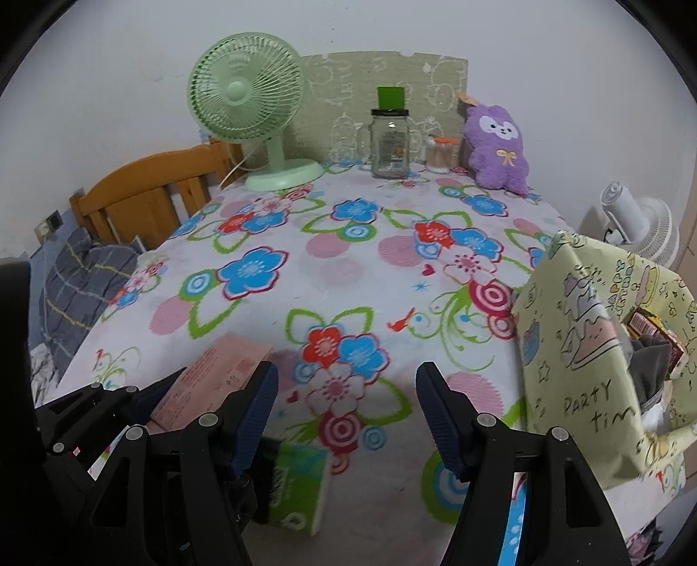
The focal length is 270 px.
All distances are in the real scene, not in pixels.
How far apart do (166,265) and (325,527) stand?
14.43 inches

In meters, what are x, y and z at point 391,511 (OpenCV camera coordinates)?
(0.026, 0.124, 0.118)

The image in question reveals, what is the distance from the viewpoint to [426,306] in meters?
0.234

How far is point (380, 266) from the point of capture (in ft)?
0.924

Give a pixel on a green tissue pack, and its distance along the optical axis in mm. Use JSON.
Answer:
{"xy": [301, 488], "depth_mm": 112}

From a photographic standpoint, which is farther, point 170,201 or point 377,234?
point 170,201

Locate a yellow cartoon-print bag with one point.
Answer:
(584,348)

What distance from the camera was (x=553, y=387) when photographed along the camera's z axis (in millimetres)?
116

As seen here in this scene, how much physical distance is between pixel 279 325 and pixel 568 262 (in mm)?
228

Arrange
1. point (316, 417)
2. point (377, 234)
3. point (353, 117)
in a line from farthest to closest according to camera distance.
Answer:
point (353, 117) > point (377, 234) > point (316, 417)

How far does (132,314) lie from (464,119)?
0.735m

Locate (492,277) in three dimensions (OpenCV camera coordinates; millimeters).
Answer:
(156, -23, 257)

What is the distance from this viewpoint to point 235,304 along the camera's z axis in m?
0.255

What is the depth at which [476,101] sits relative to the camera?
1.428 feet

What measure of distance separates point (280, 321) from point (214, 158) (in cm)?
59.4

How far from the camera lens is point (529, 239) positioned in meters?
0.314

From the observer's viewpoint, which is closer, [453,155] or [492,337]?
[492,337]

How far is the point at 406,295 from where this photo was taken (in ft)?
0.810

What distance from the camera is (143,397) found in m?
0.108
